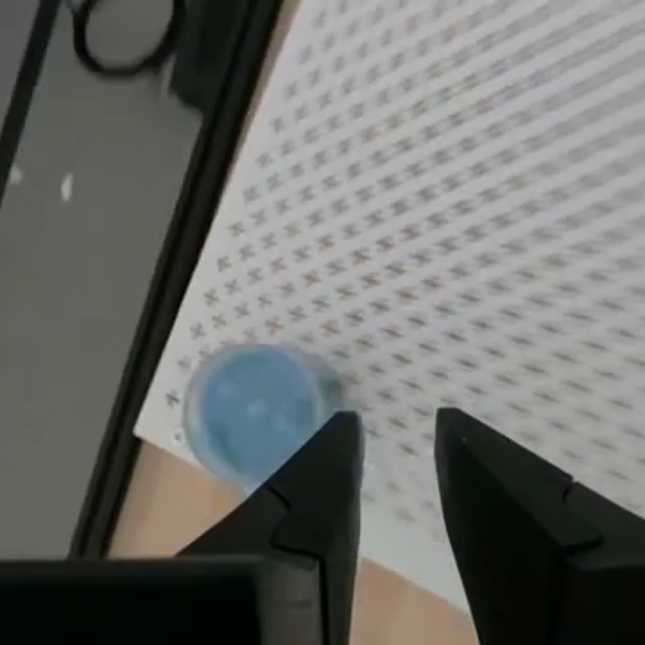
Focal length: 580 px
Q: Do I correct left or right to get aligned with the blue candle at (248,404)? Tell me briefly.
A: That's left.
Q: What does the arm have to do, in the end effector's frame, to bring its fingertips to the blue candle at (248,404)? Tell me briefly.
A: It's 0.042 metres left, 0.039 metres down and 0.086 metres forward.
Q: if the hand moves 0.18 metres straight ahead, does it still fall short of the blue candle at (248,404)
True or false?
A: false
